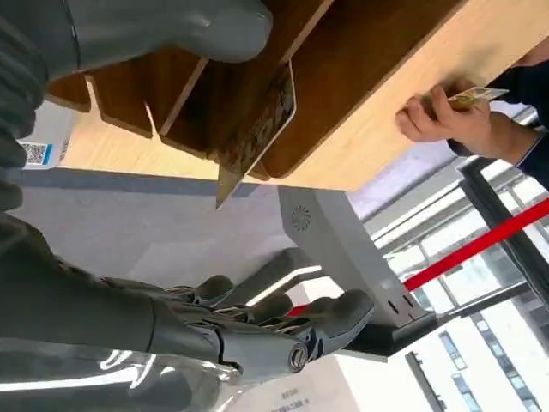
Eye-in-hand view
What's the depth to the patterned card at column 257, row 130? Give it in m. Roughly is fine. 0.15 metres
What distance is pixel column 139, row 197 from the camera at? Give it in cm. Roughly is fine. 198 centimetres
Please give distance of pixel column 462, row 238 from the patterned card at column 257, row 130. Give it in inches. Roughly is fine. 194 inches
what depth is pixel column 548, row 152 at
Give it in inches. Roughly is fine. 26 inches
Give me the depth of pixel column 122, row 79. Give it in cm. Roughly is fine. 18 centimetres
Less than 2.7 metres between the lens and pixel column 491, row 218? no
